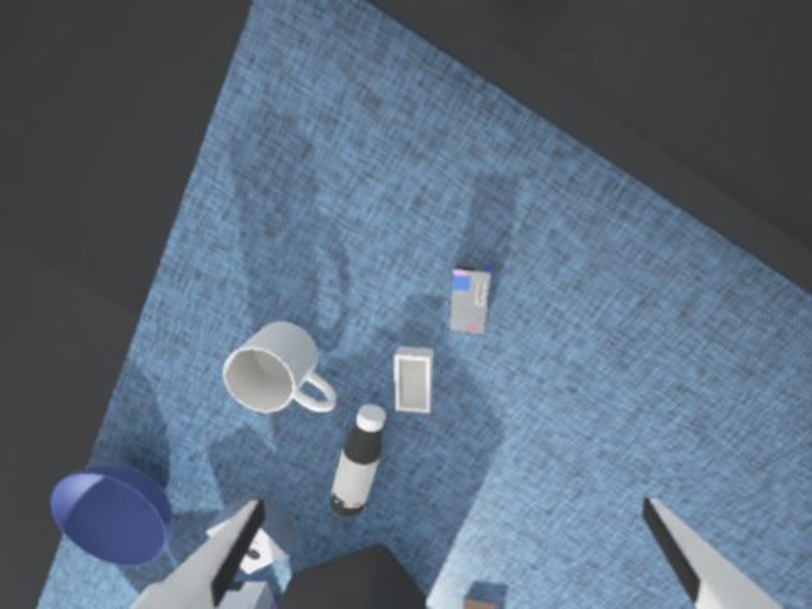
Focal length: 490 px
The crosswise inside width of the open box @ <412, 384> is 3.0 cm.
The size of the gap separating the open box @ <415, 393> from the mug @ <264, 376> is 6.5 cm.
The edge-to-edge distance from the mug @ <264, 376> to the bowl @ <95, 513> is 21.1 cm.
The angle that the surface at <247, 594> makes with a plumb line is 0 deg.
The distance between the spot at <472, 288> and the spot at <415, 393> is 15.3 cm.
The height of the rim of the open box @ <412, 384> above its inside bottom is 1.8 cm.
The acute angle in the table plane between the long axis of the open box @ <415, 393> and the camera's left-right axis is 89 deg.
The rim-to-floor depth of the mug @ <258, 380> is 5.9 cm.
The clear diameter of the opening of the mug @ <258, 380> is 7.2 cm.
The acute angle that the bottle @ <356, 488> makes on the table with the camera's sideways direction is 75 deg.
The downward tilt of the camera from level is 65 deg.
